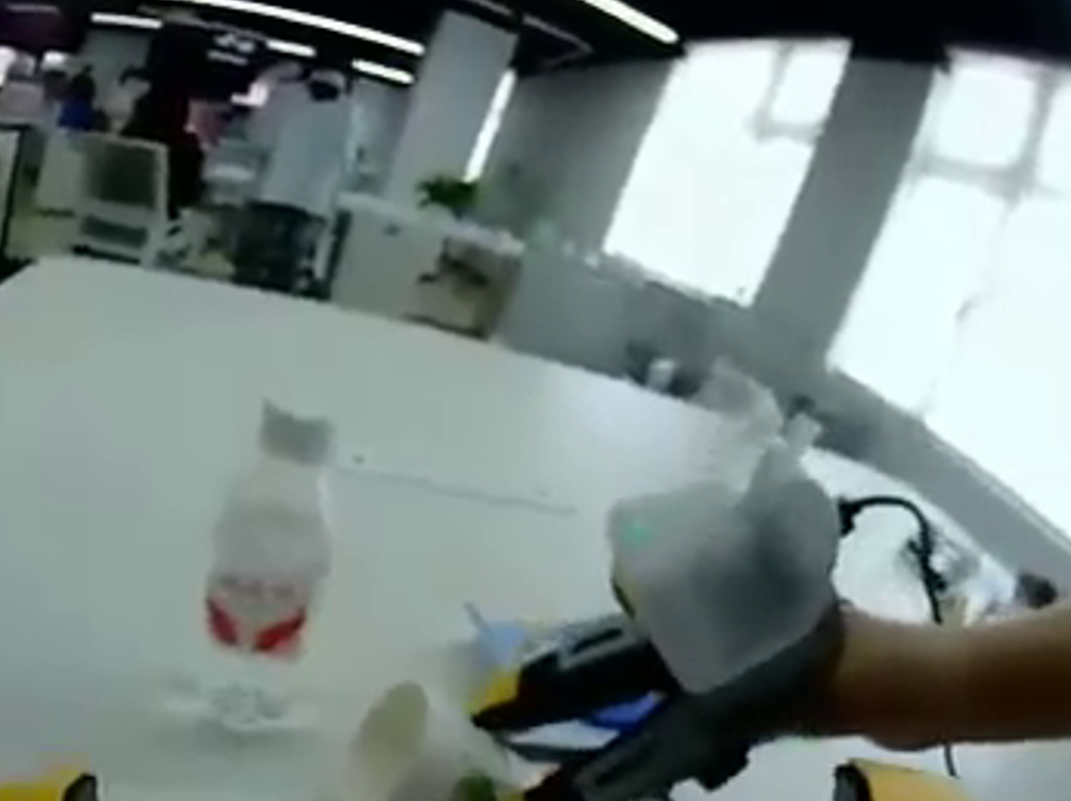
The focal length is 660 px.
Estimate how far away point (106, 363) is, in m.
0.630
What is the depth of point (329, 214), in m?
2.692
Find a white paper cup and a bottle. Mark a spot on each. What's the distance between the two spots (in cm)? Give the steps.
White paper cup: at (419, 774), depth ≈ 24.8 cm
Bottle: at (273, 527), depth ≈ 26.4 cm
Gap across the image ≈ 11.6 cm
Depth gap = 26.4 - 24.8 = 1.6 cm
Straight-line distance = √(gap across the image² + depth gap²) = √(11.6² + 1.6²) = 11.7 cm
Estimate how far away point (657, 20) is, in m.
3.646
